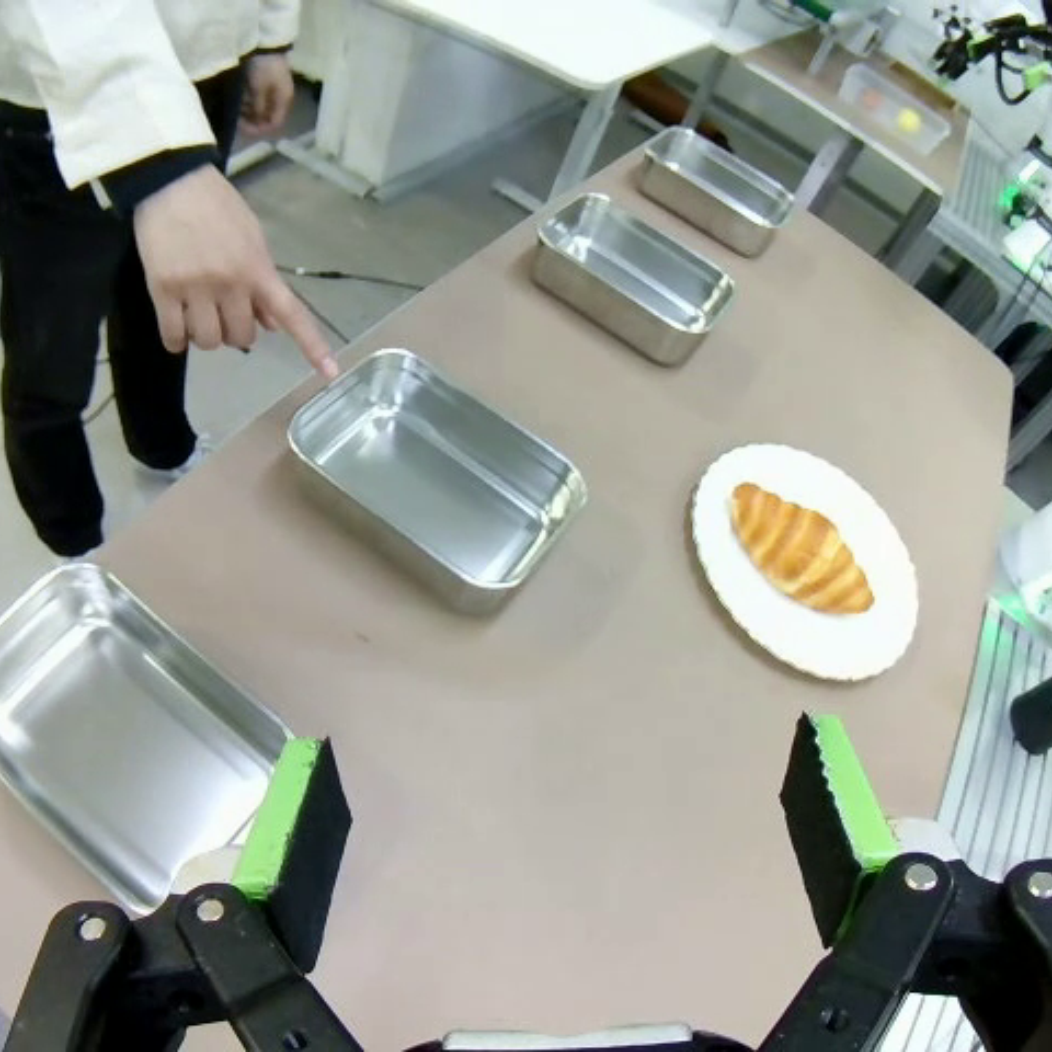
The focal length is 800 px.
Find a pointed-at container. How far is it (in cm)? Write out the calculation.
Position in the image: (437, 472)
Endpoints: (326, 387), (540, 558)
Size in the image = √((540 - 326)² + (558 - 387)²) = 274 px
Actual size ≈ 18.8 cm
Distance = focal length · actual size / size in the image = 800 · 18.8 / 274 = 54.9 cm
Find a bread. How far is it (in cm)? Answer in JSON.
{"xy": [801, 546], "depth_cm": 59.5}
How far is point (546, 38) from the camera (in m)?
1.103
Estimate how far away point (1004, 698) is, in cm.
81.7
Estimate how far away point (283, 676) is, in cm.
46.6
